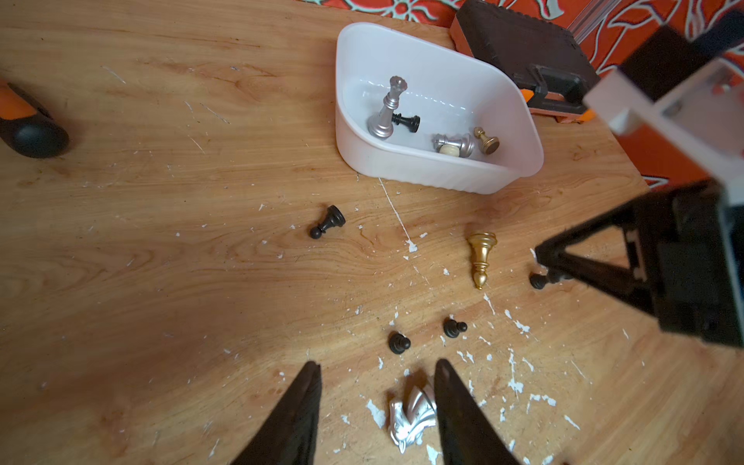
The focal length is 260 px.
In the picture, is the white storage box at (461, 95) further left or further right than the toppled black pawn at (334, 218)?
right

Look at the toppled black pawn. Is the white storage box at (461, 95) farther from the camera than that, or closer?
farther

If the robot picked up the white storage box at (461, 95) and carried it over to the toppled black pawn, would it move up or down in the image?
down

